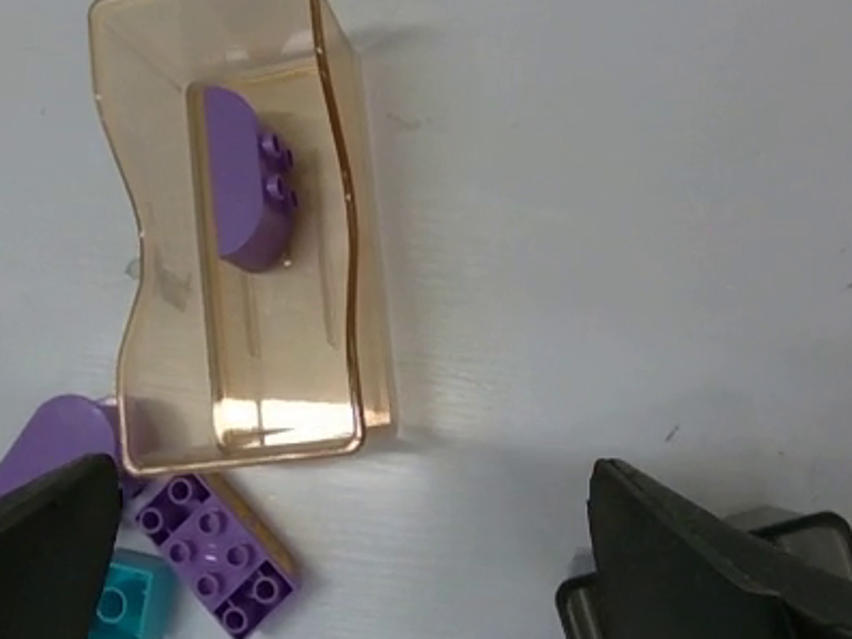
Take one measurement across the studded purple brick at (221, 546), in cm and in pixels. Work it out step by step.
Physical size: about 3.4 cm
Opposite edges: (183, 580), (252, 519)
Apparent size = sqrt((252 - 183)^2 + (580 - 519)^2) = 92 px
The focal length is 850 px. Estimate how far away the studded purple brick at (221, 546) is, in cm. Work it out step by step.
Depth = focal length * physical size / apparent size = 850 * 3.4 / 92 = 31.4 cm
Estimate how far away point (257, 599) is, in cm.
30.0
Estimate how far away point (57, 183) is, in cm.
35.3
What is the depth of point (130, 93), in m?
0.30
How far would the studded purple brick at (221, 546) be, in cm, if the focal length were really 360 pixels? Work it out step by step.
Depth = focal length * physical size / apparent size = 360 * 3.4 / 92 = 13.3 cm
